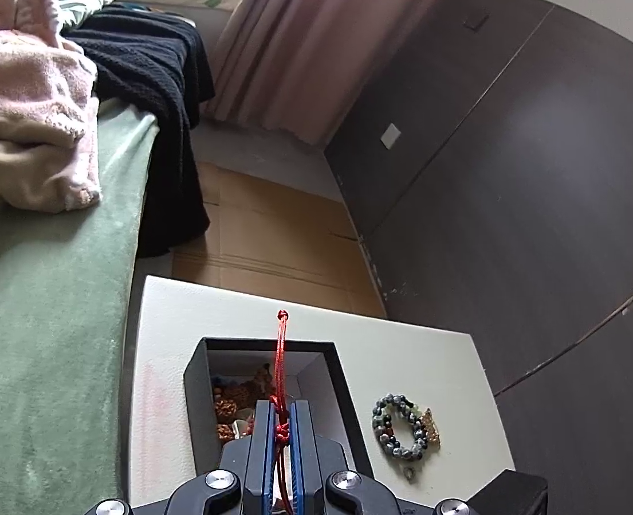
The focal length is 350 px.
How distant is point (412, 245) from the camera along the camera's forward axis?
43.70 inches

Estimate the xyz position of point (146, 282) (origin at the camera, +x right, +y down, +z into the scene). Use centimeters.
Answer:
(-14.3, 1.8, 27.5)

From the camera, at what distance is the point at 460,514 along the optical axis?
5.9 centimetres

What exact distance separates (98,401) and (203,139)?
4.350 feet

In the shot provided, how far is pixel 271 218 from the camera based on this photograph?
3.875 feet

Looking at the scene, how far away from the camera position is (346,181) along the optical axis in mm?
1537

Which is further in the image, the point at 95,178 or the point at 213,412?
the point at 95,178

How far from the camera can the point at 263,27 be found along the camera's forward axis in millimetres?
1160

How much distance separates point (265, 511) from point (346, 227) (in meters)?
1.330

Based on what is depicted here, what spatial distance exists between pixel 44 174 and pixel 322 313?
31.2 cm

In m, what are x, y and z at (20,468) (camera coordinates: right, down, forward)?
(-0.180, 0.120, 0.127)

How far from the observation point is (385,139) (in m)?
1.346

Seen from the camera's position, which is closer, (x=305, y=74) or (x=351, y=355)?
(x=351, y=355)

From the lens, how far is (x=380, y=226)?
1268mm

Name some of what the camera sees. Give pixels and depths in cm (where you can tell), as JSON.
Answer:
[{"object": "red cord bracelet", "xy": [279, 344]}, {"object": "black box", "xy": [337, 362], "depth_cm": 24.8}, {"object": "black garment", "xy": [156, 81], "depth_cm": 49.6}]

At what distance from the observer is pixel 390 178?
50.14 inches

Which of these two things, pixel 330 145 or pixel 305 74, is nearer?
pixel 305 74

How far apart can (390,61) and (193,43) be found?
0.901 m
